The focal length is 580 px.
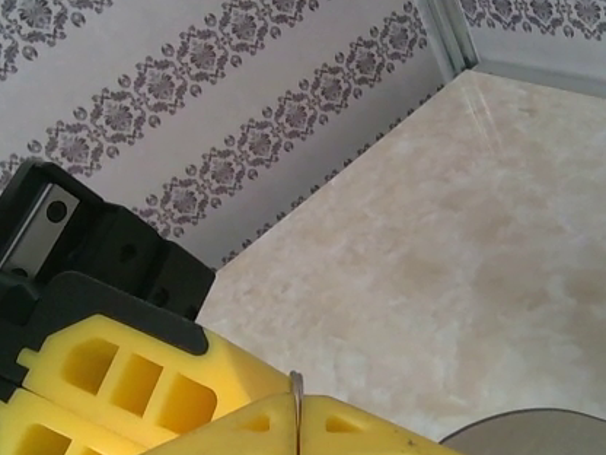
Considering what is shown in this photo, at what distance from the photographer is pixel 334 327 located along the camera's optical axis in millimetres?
539

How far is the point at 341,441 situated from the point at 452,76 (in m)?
0.808

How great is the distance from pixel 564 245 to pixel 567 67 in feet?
0.932

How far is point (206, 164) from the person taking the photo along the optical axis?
708mm

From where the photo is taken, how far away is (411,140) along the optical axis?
0.699 metres

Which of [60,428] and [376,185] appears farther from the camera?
[376,185]

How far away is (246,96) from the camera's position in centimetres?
70.0

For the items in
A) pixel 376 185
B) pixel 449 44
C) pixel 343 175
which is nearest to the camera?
pixel 376 185

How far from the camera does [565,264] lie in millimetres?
465

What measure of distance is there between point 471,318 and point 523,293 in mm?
46

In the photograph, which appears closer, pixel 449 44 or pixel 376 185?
pixel 376 185

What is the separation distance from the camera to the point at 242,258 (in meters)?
0.690

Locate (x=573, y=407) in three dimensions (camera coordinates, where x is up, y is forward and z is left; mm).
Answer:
(-120, 384, -180)

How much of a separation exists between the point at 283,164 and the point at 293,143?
30 millimetres

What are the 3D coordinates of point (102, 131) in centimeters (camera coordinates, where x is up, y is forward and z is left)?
(10.7, 63.8, 22.5)

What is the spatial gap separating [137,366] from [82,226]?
0.058m

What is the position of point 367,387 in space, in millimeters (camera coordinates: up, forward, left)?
(-130, 474, -53)

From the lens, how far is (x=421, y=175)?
63.9cm

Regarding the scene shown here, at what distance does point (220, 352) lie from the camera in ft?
0.377

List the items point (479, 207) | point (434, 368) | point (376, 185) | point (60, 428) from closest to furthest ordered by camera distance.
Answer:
point (60, 428), point (434, 368), point (479, 207), point (376, 185)

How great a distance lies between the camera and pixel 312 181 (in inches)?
30.89

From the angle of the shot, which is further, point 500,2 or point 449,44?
point 449,44

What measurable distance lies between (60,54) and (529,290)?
51.0 cm
